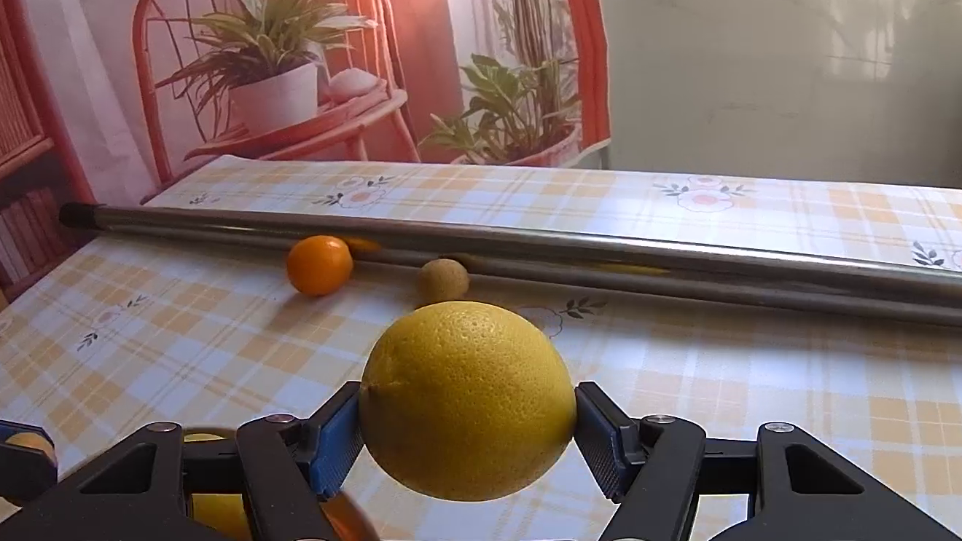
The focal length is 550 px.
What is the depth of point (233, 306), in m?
0.327
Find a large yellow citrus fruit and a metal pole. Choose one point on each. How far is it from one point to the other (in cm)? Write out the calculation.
Large yellow citrus fruit: at (466, 399), depth ≈ 10.8 cm
Metal pole: at (660, 267), depth ≈ 24.8 cm
Gap across the image ≈ 9.5 cm
Depth gap = 24.8 − 10.8 = 14.0 cm
Straight-line distance = √(gap across the image² + depth gap²) = √(9.5² + 14.0²) = 16.9 cm
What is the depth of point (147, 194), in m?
0.686
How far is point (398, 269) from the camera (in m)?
0.327
